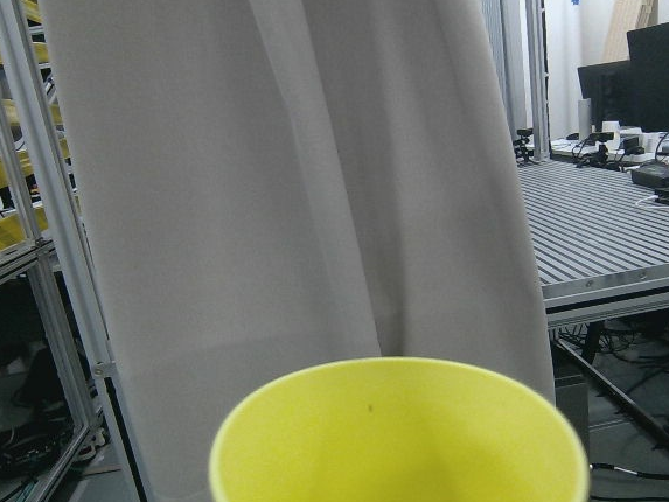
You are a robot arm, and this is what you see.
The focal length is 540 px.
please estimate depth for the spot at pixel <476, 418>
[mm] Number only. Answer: 141
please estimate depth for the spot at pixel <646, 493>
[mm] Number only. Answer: 1266
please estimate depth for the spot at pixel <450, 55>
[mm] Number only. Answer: 646
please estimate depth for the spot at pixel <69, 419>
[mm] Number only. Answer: 2051
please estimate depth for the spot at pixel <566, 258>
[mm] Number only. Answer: 892
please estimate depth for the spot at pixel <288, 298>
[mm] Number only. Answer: 734
